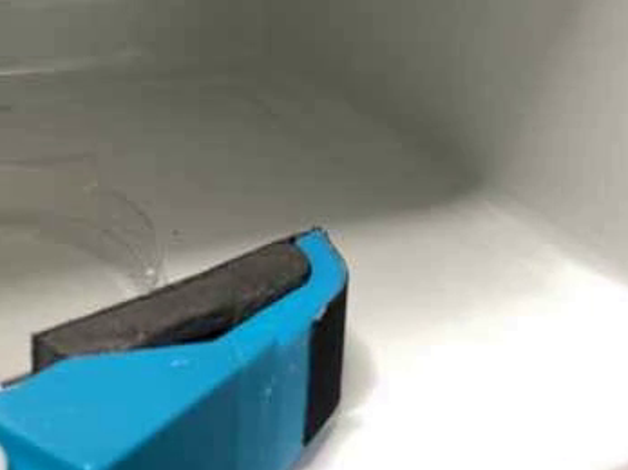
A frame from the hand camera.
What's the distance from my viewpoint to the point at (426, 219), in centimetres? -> 25.5 centimeters
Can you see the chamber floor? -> Yes
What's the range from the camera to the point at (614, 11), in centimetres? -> 21.5 centimeters
